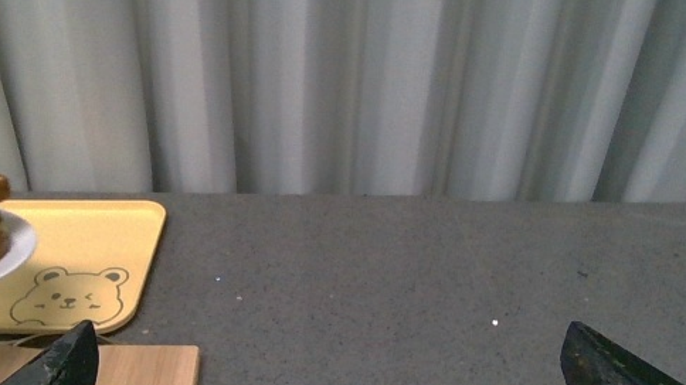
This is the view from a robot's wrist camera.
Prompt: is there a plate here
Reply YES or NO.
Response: YES

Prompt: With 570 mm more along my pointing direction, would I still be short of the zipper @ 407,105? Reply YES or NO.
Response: not found

